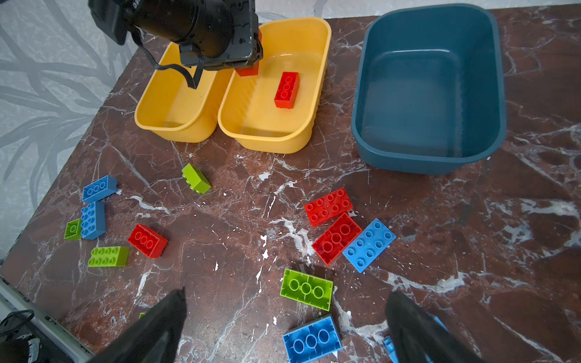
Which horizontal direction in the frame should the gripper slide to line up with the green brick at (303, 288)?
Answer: Right
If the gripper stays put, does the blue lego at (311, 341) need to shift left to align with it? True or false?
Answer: True
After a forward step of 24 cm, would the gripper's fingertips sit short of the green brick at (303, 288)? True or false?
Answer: False
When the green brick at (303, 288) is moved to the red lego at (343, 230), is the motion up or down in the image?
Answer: Up
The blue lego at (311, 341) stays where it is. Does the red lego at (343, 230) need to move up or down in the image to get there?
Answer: Down
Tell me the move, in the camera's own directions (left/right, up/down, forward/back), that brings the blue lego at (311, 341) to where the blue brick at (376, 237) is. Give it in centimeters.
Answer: Right by 8.6 cm, up by 11.2 cm and forward by 1.9 cm
